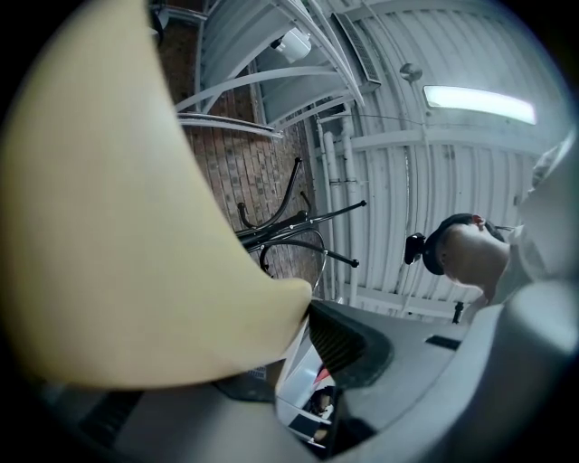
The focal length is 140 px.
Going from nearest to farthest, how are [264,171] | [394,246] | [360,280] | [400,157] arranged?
[264,171] → [400,157] → [394,246] → [360,280]

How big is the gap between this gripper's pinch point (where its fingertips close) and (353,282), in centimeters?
168.2

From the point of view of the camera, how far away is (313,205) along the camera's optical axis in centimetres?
147.3

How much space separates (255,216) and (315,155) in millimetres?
1099

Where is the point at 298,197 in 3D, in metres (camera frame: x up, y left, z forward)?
(0.330, -0.072, 1.245)

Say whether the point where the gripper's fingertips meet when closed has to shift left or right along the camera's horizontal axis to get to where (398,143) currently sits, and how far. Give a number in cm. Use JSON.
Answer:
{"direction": "right", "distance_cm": 102.3}

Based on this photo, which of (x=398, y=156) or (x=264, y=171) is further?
(x=398, y=156)

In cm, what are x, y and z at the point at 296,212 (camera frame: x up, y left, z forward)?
(18.1, -4.6, 122.3)

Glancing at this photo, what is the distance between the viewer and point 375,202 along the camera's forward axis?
142.5 cm

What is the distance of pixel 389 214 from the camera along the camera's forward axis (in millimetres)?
1371

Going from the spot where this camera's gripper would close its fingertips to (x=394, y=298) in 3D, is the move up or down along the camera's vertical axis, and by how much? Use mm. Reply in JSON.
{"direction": "down", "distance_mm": 845}

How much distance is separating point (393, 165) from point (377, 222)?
67.4cm

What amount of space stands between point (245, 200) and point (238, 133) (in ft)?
1.439

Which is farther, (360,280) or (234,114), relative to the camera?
(360,280)

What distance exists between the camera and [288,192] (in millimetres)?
363

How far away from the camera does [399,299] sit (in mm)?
1448

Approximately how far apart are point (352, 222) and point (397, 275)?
41.18 inches

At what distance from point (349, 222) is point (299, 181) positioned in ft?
2.126

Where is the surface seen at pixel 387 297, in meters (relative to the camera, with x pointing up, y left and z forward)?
(-0.887, -1.329, 1.550)

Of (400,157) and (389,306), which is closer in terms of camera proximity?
(400,157)

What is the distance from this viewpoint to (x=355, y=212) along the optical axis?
125.4 centimetres

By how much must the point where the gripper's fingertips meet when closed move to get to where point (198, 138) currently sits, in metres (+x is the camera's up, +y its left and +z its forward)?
(0.545, 0.490, 0.436)

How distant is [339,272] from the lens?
5.138 feet

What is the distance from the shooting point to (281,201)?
1.066 metres

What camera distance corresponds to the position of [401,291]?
1.487m

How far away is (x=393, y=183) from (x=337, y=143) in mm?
739

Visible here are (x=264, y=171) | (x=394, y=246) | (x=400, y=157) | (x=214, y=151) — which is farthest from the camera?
(x=394, y=246)
